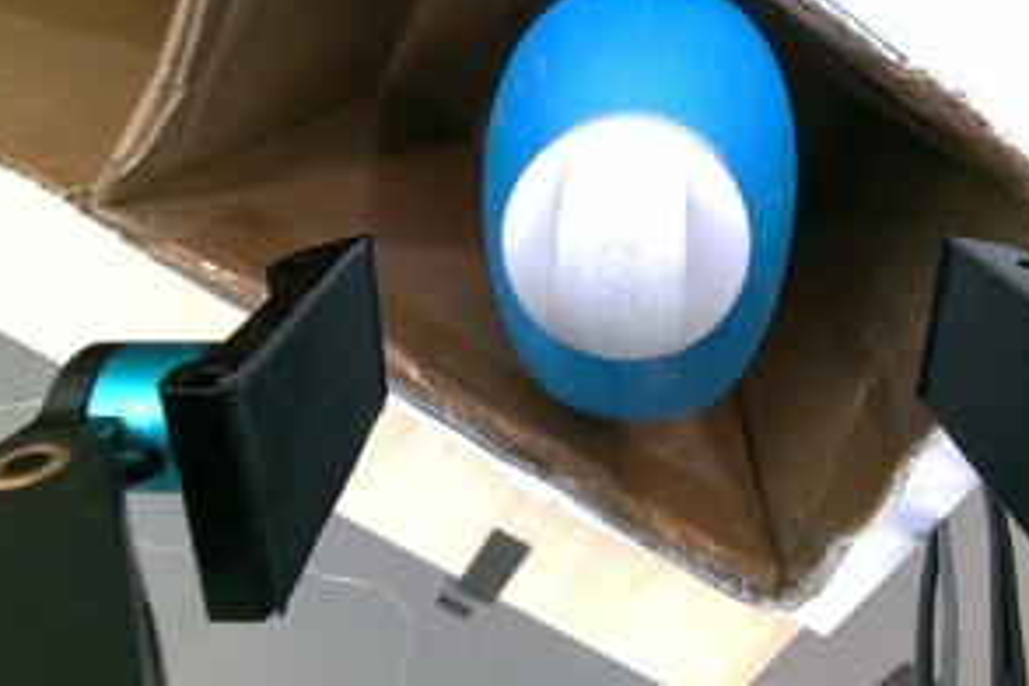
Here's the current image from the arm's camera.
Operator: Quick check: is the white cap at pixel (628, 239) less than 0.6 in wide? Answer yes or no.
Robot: no
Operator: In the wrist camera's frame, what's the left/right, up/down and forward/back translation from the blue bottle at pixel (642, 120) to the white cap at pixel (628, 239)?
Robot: left 0.1 in; down 0.6 in; back 0.1 in
